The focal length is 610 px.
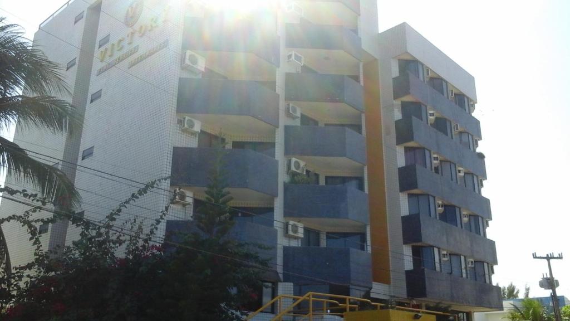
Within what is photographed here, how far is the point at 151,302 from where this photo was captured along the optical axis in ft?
53.2

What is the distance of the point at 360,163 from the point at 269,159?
5.02 meters

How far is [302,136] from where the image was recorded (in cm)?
2464

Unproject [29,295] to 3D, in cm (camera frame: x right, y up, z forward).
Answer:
(-697, -366, 1667)

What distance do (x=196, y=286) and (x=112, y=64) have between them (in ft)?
45.4

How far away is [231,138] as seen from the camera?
2436 cm

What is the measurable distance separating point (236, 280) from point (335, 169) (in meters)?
11.3

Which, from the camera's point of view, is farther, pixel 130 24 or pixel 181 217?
pixel 130 24

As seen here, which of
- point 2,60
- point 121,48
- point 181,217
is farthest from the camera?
point 121,48

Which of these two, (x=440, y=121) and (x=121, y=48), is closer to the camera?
(x=121, y=48)

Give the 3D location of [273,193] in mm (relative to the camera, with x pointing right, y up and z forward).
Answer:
(-443, -1225, 22641)

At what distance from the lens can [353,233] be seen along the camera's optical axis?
86.0 feet

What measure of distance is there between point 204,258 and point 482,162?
76.2 feet

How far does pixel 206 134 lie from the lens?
23422 millimetres

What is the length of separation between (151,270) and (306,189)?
341 inches

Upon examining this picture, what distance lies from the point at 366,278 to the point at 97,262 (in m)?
11.2

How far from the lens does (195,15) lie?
24.0 metres

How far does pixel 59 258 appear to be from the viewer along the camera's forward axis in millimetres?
17000

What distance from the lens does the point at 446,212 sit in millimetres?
30516

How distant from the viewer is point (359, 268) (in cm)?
2359

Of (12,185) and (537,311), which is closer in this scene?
(12,185)

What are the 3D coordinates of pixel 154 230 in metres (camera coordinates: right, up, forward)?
(-4.35, -2.33, 20.41)

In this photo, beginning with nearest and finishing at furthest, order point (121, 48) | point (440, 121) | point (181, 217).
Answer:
point (181, 217) < point (121, 48) < point (440, 121)
